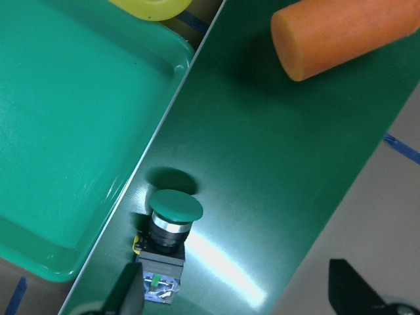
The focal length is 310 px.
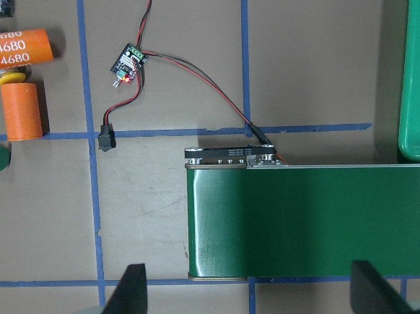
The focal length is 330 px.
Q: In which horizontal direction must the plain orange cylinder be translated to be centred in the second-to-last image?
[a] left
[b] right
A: a
